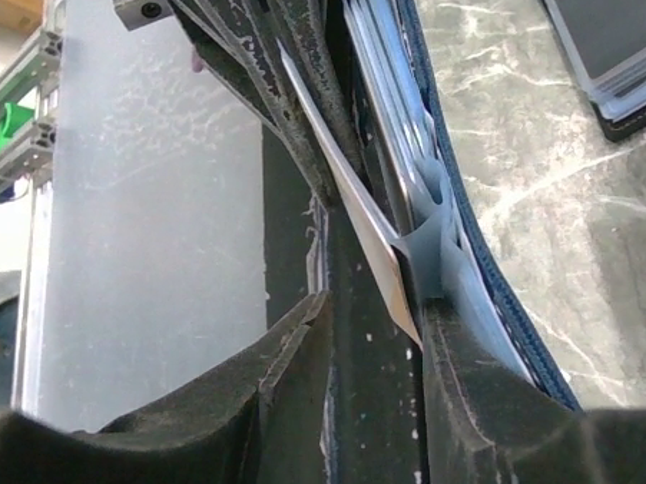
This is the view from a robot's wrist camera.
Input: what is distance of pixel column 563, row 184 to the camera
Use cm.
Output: 27.4 cm
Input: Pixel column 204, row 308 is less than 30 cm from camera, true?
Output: no
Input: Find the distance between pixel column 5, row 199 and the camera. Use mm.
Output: 914 mm
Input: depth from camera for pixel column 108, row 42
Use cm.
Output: 68.1 cm
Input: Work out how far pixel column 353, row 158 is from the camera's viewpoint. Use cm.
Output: 14.8 cm
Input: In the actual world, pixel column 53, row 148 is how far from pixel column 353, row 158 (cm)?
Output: 68.0 cm
